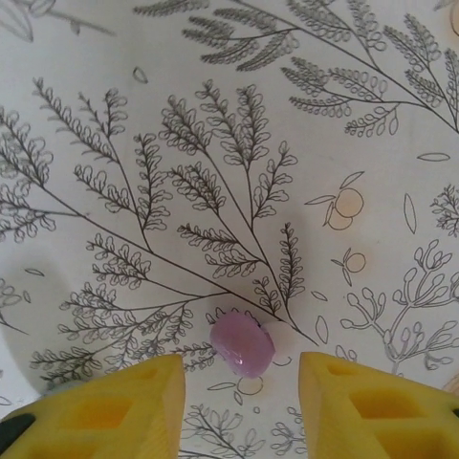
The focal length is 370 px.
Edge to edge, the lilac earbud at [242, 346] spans 1.5cm.
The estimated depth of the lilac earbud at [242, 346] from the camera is 11.5cm.
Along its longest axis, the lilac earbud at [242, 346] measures 2.2cm.
